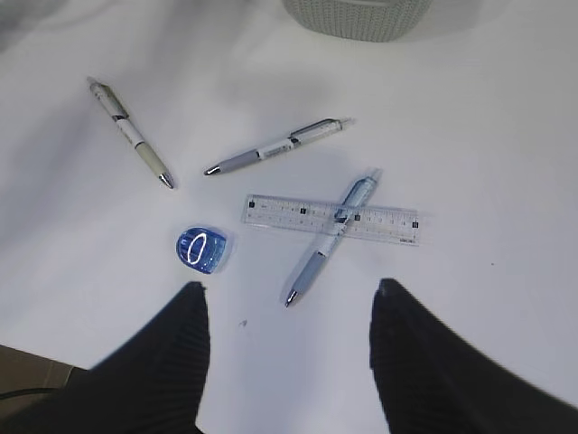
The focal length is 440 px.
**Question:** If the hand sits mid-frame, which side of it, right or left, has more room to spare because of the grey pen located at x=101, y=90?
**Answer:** Right

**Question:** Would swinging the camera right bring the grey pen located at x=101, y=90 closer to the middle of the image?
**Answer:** No

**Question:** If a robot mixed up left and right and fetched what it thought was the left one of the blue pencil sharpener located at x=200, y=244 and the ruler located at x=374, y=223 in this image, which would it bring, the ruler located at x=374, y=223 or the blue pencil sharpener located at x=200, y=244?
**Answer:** The ruler

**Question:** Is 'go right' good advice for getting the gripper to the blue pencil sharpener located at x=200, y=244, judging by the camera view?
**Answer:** No

